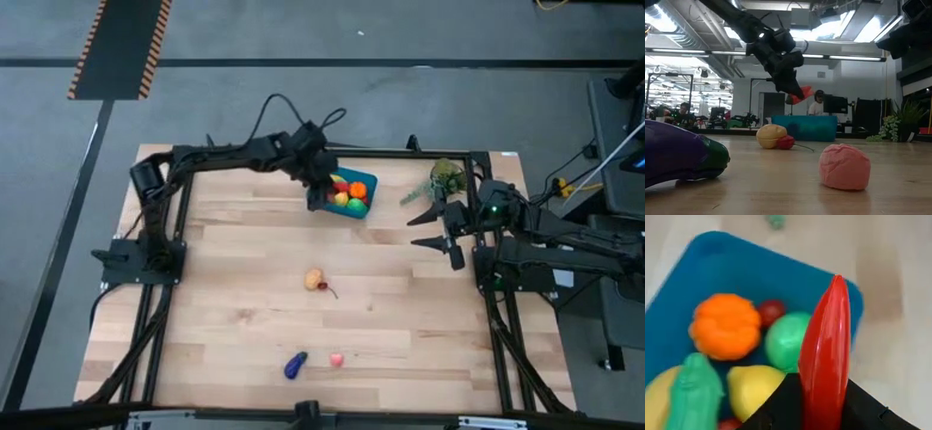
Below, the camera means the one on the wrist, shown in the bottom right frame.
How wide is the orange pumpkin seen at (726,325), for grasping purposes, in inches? 2.0 in.
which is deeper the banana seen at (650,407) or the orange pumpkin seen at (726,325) The orange pumpkin.
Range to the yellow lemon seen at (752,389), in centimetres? 17.9 cm.
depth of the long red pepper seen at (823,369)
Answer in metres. 0.081 m.
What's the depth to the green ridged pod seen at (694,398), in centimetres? 16.3 cm.
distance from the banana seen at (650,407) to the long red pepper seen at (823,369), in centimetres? 13.2 cm.
